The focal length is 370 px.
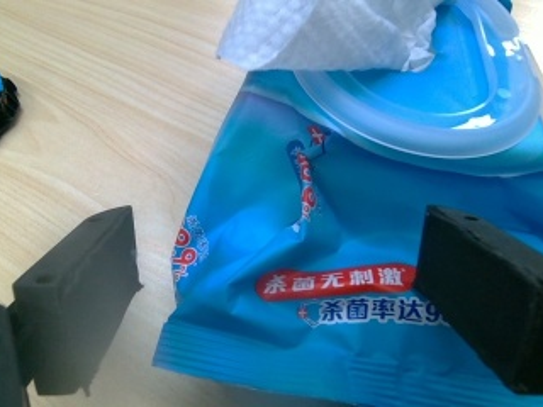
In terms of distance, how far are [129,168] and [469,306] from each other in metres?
0.157

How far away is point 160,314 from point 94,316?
72 mm

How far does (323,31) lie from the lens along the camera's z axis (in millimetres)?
98

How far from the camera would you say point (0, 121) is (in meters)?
0.188

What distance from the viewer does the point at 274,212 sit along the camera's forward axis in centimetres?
11.6

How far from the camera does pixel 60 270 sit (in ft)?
0.208

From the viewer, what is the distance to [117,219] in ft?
0.279

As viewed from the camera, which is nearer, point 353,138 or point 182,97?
point 353,138

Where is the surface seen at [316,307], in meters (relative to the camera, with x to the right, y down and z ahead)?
(0.013, 0.030, 0.106)

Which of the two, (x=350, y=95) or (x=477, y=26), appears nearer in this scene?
(x=350, y=95)

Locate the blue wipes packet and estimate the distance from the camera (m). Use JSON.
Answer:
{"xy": [396, 221], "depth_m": 0.119}

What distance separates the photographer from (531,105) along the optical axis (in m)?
0.113

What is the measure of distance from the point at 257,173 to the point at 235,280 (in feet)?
0.118

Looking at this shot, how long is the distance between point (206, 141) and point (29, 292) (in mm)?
145

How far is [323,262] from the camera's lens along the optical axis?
112mm

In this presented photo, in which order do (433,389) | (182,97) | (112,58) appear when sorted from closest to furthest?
(433,389) < (182,97) < (112,58)

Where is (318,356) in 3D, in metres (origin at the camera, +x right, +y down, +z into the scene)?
(0.013, 0.042, 0.102)

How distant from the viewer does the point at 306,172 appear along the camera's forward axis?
11.5 cm
